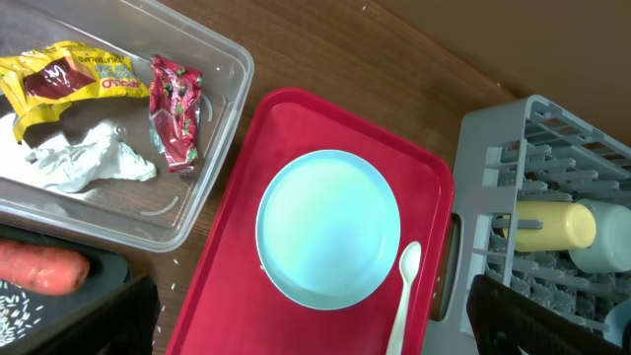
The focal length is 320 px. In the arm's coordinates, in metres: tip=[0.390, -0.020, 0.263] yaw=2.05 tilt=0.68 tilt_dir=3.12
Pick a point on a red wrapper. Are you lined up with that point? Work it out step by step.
Red wrapper: at (175, 85)
Spot straight below the gripper: (222, 239)
Offset right in the image ≈ -0.056 m
Offset up in the image ≈ 0.159 m
Image right, in the arm's axes = (cos(yaw), sin(yaw)) = (cos(2.05), sin(2.05)) = (-0.461, 0.887)
Image up, in the arm's axes = (-sin(yaw), cos(yaw)) = (-0.887, -0.461)
Move = offset right × image right + offset up × image up = -0.056 × (-0.461, 0.887) + 0.159 × (-0.887, -0.461) = (-0.115, -0.123) m
New position = tip + move = (0.390, -0.020) + (-0.115, -0.123) = (0.275, -0.143) m
Length of the move = √((-0.115)² + (-0.123)²) = 0.168 m
Lined up (within 0.02 m)? 0.168 ≥ 0.02, so no
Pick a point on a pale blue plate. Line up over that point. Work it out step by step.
Pale blue plate: at (327, 218)
Spot straight below the gripper: (222, 239)
Offset right in the image ≈ 0.123 m
Offset up in the image ≈ 0.025 m
Image right, in the arm's axes = (cos(yaw), sin(yaw)) = (cos(2.05), sin(2.05)) = (-0.461, 0.887)
Image up, in the arm's axes = (-sin(yaw), cos(yaw)) = (-0.887, -0.461)
Move = offset right × image right + offset up × image up = 0.123 × (-0.461, 0.887) + 0.025 × (-0.887, -0.461) = (-0.079, 0.098) m
New position = tip + move = (0.390, -0.020) + (-0.079, 0.098) = (0.311, 0.078) m
Length of the move = √((-0.079)² + 0.098²) = 0.126 m
Lined up to begin with (within 0.02 m)? 0.126 ≥ 0.02, so no
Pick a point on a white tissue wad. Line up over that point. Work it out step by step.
White tissue wad: at (102, 158)
Spot straight below the gripper: (222, 239)
Offset right in the image ≈ -0.116 m
Offset up in the image ≈ 0.077 m
Image right, in the arm's axes = (cos(yaw), sin(yaw)) = (cos(2.05), sin(2.05)) = (-0.461, 0.887)
Image up, in the arm's axes = (-sin(yaw), cos(yaw)) = (-0.887, -0.461)
Move = offset right × image right + offset up × image up = -0.116 × (-0.461, 0.887) + 0.077 × (-0.887, -0.461) = (-0.015, -0.138) m
New position = tip + move = (0.390, -0.020) + (-0.015, -0.138) = (0.375, -0.158) m
Length of the move = √((-0.015)² + (-0.138)²) = 0.139 m
Lined up to begin with (within 0.02 m)? 0.139 ≥ 0.02, so no
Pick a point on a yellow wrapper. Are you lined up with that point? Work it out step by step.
Yellow wrapper: at (64, 73)
Spot straight below the gripper: (222, 239)
Offset right in the image ≈ -0.142 m
Offset up in the image ≈ 0.143 m
Image right, in the arm's axes = (cos(yaw), sin(yaw)) = (cos(2.05), sin(2.05)) = (-0.461, 0.887)
Image up, in the arm's axes = (-sin(yaw), cos(yaw)) = (-0.887, -0.461)
Move = offset right × image right + offset up × image up = -0.142 × (-0.461, 0.887) + 0.143 × (-0.887, -0.461) = (-0.061, -0.192) m
New position = tip + move = (0.390, -0.020) + (-0.061, -0.192) = (0.329, -0.212) m
Length of the move = √((-0.061)² + (-0.192)²) = 0.201 m
Lined up (within 0.02 m)? 0.201 ≥ 0.02, so no
